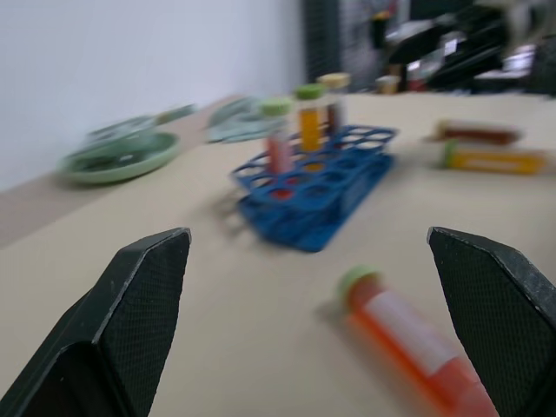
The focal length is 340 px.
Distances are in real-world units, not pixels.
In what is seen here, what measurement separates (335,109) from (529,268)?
40.8cm

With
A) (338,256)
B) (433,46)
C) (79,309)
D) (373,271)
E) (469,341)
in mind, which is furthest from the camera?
(433,46)

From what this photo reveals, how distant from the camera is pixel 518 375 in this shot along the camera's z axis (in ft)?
0.214

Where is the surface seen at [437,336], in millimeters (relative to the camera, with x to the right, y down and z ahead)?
(87, 69, 188)

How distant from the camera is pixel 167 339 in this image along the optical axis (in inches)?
3.21

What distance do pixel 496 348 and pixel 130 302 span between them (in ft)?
0.245

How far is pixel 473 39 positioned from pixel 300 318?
335mm

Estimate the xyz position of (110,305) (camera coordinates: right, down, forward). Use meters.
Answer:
(-0.030, 0.017, 0.061)

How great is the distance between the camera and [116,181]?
521 millimetres

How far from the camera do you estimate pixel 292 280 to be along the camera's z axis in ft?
0.925

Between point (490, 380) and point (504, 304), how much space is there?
1.9cm

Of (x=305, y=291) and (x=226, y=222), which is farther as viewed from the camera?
(x=226, y=222)

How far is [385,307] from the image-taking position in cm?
21.1

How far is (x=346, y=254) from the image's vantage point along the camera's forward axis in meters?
0.305

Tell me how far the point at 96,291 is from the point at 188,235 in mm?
34

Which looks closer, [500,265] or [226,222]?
[500,265]

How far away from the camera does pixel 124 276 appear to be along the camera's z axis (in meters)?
0.067

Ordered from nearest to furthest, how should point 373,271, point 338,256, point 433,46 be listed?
point 373,271, point 338,256, point 433,46

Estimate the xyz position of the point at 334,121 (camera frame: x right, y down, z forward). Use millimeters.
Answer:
(73, -121, 457)

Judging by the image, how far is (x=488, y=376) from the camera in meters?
0.074

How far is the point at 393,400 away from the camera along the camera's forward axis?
0.184 meters

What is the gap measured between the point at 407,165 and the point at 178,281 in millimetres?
428

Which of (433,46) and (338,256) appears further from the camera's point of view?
(433,46)
